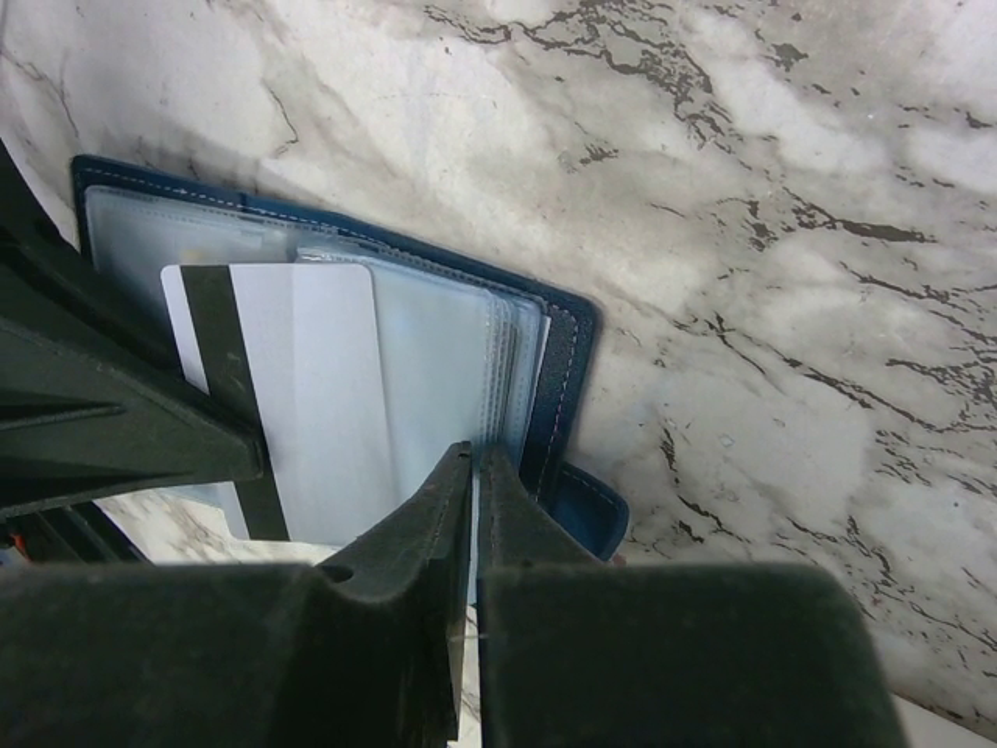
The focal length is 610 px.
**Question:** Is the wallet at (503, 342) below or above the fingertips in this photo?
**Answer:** The wallet at (503, 342) appears above the fingertips in the photo.

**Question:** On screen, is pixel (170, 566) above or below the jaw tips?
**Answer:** In the picture, pixel (170, 566) is below the jaw tips.

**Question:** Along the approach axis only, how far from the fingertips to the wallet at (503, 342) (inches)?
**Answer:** Still 0.5 in.

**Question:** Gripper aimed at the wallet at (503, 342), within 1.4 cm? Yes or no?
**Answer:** No.

